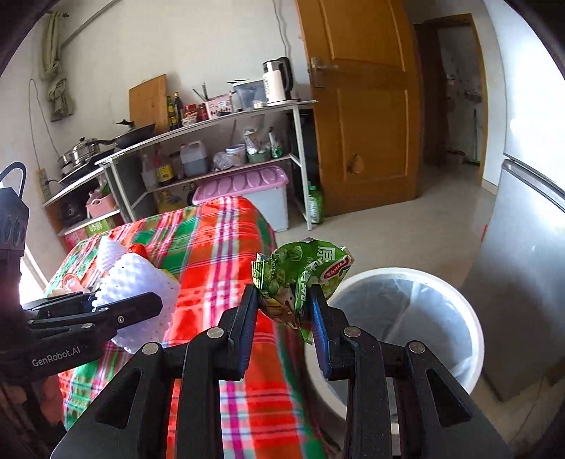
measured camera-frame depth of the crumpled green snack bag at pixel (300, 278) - 11.0 cm.
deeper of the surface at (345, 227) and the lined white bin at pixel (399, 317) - The surface at (345, 227).
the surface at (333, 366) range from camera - 6.3 cm.
